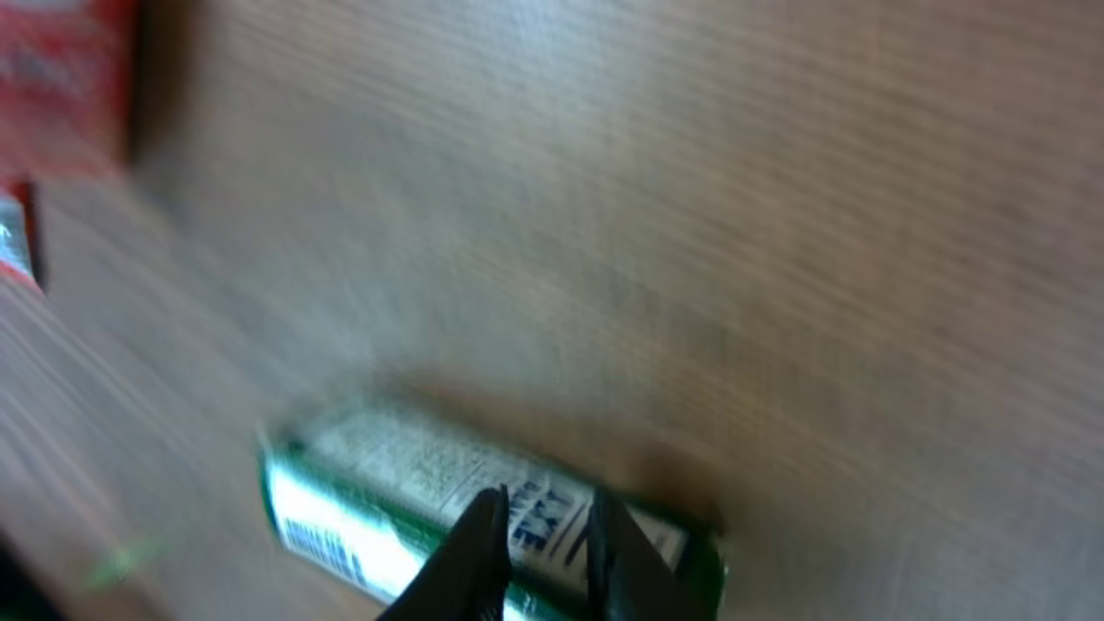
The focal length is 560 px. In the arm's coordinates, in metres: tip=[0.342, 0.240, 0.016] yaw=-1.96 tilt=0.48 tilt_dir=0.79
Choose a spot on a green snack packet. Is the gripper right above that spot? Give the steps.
Green snack packet: at (376, 471)
Going straight down, the gripper lands at: (603, 444)
Offset right in the image: about -0.044 m
Offset up in the image: about -0.007 m
Image right, in the arm's axes = (cos(yaw), sin(yaw)) = (cos(-1.96), sin(-1.96)) = (-0.379, -0.925)
Image up, in the arm's axes = (-sin(yaw), cos(yaw)) = (0.925, -0.379)
Move = offset right * image right + offset up * image up = -0.044 * (-0.379, -0.925) + (-0.007) * (0.925, -0.379) = (0.010, 0.043) m
Target = tip + move = (0.342, 0.240) + (0.010, 0.043) = (0.352, 0.283) m
Length of the move = sqrt(0.010^2 + 0.043^2) = 0.044 m
Lined up (within 0.02 m)? 0.044 >= 0.02, so no
